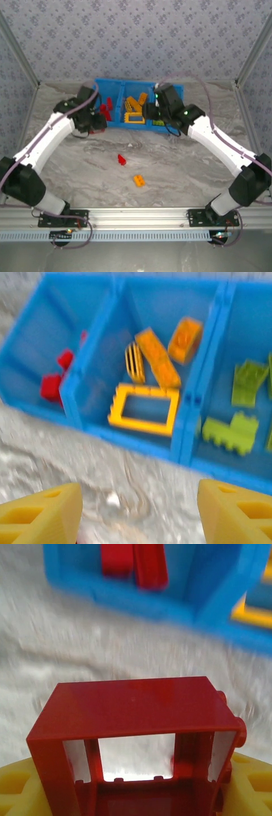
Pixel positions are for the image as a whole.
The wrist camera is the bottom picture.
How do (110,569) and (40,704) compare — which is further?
(40,704)

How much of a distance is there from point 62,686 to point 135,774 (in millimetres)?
227

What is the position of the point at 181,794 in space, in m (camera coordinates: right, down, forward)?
(0.019, 0.047, 0.091)

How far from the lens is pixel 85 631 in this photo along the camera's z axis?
254 mm

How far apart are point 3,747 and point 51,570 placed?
7.70 inches

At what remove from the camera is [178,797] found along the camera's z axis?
90 millimetres

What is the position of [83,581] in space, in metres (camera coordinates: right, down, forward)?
(-0.047, -0.087, 0.196)

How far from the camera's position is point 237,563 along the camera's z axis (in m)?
0.160

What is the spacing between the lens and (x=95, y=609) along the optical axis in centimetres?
25.3

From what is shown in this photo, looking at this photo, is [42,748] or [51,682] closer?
[42,748]

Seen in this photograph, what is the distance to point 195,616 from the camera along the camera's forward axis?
0.691 ft

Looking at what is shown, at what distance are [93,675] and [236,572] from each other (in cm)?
17.3

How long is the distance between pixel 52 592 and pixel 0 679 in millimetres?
112

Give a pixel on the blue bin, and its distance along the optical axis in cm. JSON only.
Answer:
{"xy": [224, 584], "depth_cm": 17.4}

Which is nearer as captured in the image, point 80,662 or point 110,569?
point 110,569

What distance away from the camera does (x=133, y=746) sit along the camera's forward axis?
271 millimetres

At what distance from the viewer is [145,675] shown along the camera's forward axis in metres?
0.268

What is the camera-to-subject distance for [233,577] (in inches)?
6.56
